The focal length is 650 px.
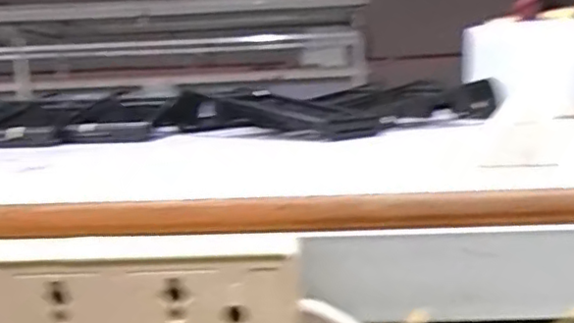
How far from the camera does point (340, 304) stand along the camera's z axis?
0.26m

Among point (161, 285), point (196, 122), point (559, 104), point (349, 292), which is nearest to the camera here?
point (161, 285)

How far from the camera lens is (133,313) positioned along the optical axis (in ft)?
0.80

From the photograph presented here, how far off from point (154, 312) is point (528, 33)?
2.113 ft

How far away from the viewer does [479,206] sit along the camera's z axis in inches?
10.69

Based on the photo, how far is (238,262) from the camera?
23.8 centimetres

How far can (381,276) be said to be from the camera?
268mm

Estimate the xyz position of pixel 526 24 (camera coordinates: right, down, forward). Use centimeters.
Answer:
(27.6, -15.8, 75.4)

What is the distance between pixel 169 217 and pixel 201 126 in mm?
413

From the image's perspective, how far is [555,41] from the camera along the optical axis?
0.75 meters

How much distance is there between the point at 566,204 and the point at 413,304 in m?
0.08

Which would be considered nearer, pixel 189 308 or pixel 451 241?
pixel 189 308

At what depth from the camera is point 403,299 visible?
0.889 ft

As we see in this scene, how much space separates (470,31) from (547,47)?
92 mm

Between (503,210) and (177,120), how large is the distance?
1.451 ft

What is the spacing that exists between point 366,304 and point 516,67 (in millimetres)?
579

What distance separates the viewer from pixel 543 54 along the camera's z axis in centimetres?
75.4

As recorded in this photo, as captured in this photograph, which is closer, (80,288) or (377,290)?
(80,288)

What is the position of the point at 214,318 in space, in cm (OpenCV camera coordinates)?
(-2.7, 6.0, 24.2)

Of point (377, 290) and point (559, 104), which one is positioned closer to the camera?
point (377, 290)

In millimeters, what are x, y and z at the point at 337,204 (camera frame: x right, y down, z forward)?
(21, 18, 266)

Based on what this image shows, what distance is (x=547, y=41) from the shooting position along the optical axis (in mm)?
751

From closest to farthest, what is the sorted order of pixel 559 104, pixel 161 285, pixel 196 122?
1. pixel 161 285
2. pixel 196 122
3. pixel 559 104
